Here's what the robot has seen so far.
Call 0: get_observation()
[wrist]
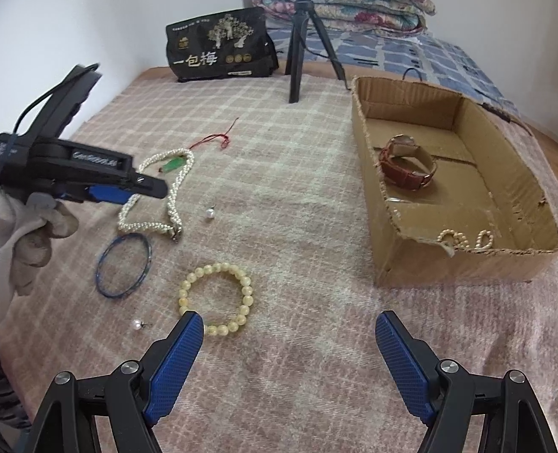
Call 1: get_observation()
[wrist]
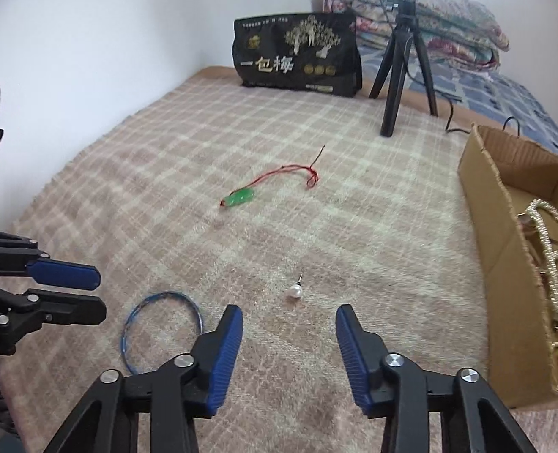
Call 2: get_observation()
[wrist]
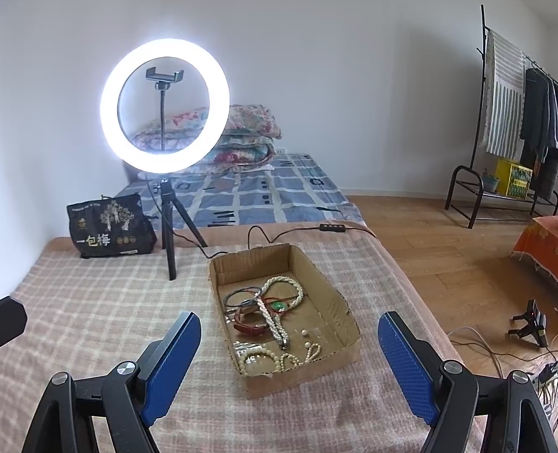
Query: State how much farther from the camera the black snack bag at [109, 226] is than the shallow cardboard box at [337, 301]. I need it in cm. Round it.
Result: 17 cm.
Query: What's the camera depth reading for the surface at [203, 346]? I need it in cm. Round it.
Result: 35 cm.
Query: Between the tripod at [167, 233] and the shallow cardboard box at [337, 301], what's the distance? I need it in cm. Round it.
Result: 36 cm.
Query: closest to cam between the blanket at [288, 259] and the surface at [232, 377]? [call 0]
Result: The surface at [232, 377].
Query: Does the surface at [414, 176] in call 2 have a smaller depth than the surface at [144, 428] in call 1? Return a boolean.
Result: False
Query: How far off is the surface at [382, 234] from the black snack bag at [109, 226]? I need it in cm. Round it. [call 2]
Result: 129 cm.
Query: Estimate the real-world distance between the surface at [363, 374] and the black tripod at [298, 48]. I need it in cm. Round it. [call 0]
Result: 42 cm.
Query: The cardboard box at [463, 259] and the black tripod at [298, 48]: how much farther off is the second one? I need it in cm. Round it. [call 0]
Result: 21 cm.
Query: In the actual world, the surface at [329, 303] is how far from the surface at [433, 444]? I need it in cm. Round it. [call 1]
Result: 12 cm.
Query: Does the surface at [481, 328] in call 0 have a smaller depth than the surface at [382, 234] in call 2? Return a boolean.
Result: True
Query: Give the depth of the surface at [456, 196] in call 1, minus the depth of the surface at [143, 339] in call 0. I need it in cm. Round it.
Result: 4 cm.
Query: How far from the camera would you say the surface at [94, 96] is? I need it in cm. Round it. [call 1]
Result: 37 cm.
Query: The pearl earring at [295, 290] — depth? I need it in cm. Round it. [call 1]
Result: 17 cm.
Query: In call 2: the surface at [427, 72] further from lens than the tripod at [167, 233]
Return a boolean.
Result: True
